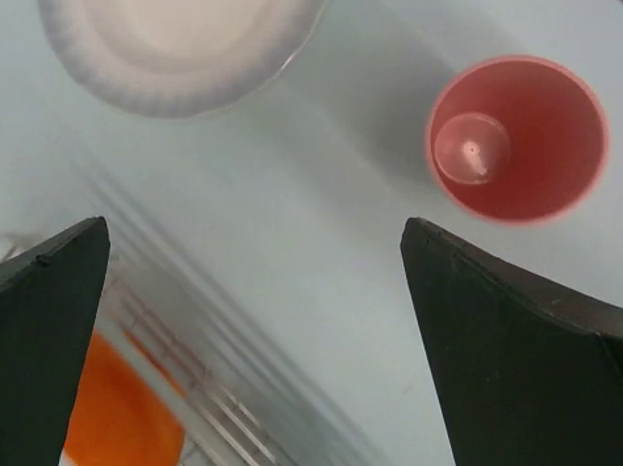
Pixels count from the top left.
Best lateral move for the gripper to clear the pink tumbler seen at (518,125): left.
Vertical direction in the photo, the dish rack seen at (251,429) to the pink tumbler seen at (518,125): up.
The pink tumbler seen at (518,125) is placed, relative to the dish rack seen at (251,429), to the right in this shot.
